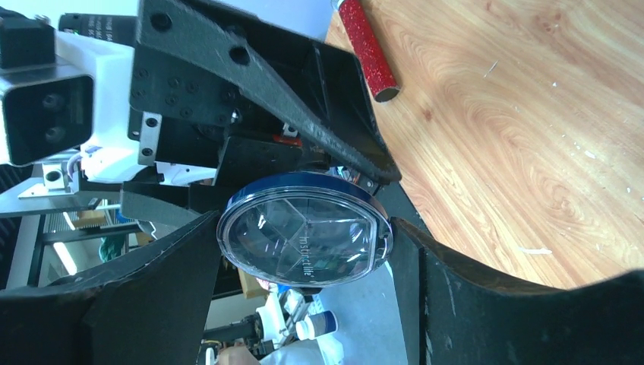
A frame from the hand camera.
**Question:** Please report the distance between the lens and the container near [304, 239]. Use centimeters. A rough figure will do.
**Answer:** Close to 13 centimeters.

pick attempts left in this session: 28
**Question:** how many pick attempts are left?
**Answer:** 28 pick attempts

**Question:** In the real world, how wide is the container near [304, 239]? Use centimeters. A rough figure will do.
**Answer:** Somewhere near 7 centimeters.

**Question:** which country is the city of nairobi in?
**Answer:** kenya

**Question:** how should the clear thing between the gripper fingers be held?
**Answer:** gently, without squeezing too hard

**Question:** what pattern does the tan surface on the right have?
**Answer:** wood grain

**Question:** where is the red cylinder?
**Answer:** the red cylinder is on the wooden surface.

